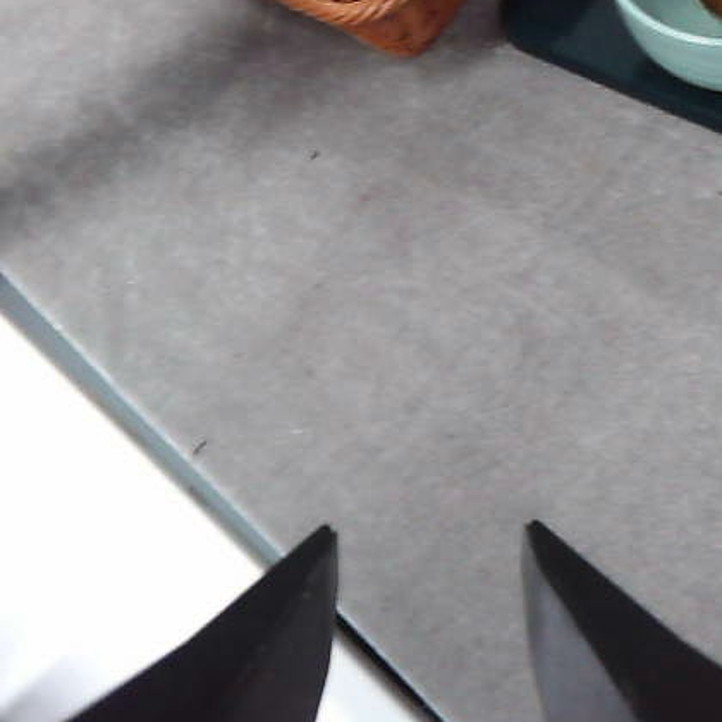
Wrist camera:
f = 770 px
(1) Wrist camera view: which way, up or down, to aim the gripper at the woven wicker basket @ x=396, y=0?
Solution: Up
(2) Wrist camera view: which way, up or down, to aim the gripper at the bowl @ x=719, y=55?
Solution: Up
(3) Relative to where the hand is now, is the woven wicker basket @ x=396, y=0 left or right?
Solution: Left
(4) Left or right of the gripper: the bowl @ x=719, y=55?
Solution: Right
